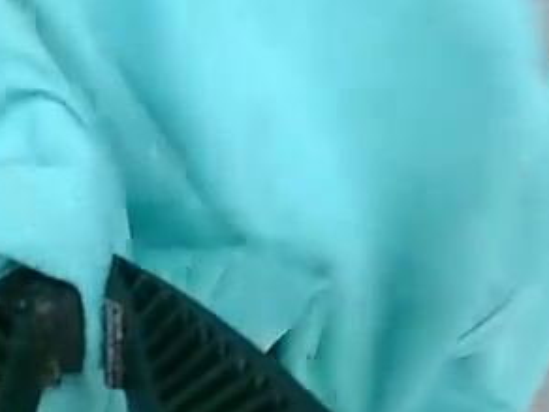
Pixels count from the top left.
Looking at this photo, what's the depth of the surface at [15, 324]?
In this image, the depth of the surface at [15, 324] is roughly 0.113 m.

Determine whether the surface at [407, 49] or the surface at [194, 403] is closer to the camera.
Of the surface at [407, 49] and the surface at [194, 403], the one in front from the camera's view is the surface at [194, 403].

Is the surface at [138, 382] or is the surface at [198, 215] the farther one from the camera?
Looking at the surface at [138, 382] and the surface at [198, 215], the one further back is the surface at [198, 215].

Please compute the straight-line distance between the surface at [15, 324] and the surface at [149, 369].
The surface at [15, 324] and the surface at [149, 369] sit about 0.020 m from each other.

